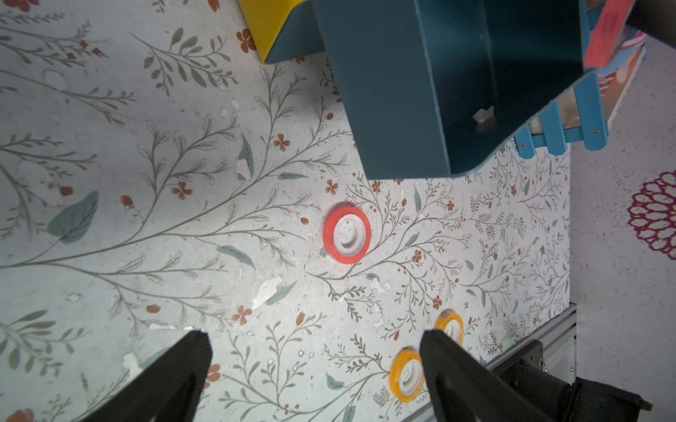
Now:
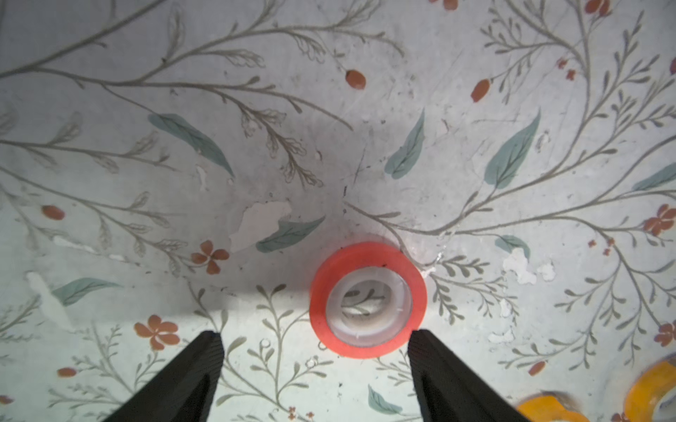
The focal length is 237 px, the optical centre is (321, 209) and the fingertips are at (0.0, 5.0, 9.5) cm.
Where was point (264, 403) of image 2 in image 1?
[270, 407]
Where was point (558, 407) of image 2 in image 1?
[409, 354]
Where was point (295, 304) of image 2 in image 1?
[286, 331]
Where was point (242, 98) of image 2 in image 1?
[260, 234]
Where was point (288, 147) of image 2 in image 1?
[279, 251]
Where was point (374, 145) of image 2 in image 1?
[314, 245]
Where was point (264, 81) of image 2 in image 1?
[269, 226]
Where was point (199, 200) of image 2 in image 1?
[238, 284]
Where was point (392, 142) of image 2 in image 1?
[321, 242]
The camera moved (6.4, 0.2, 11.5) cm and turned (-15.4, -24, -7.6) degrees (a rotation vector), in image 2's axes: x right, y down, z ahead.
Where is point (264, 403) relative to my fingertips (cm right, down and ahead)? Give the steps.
In image 1: (270, 407)
Lens distortion: small
Corrected for the turn = (270, 407) rotated by (15.4, 24, 7.6) degrees = (353, 314)
Shift in x = 353 − 264 = 89 px
Pixels from centre = 353 − 321 = 32 px
Depth = (focal length × move right − pixels from centre × move ahead) / shift = (237 × 6.4 − 32 × 11.5) / 89 = (1516.8 − 368) / 89 = 1148.8 / 89 = 12.9 cm
Right of the camera ≈ -3.1 cm
Down from the camera ≈ 9.9 cm
Offset = (right, down, depth) − fingertips = (-3.1, 9.9, 12.9) − (0.0, 5.0, 9.5) = (-3.1, 4.9, 3.4) cm
Is that point where the fingertips would close? no
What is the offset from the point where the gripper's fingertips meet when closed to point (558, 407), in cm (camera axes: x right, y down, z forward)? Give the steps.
In image 1: (409, 354)
Lens distortion: small
Corrected for the turn = (409, 354) rotated by (15.4, 24, 7.6) degrees = (506, 319)
Shift in y = 319 − 407 = -88 px
Pixels from centre = 319 − 209 = 110 px
Depth = (focal length × move down − pixels from centre × move ahead) / shift = (237 × 0.2 − 110 × 11.5) / (-88) = (47.4 − 1265) / (-88) = -1217.6 / (-88) = 13.8 cm
Right of the camera ≈ 13.9 cm
Down from the camera ≈ 10.8 cm
Offset = (right, down, depth) − fingertips = (13.9, 10.8, 13.8) − (0.0, 5.0, 9.5) = (13.9, 5.8, 4.3) cm
Is that point where the fingertips would close? no
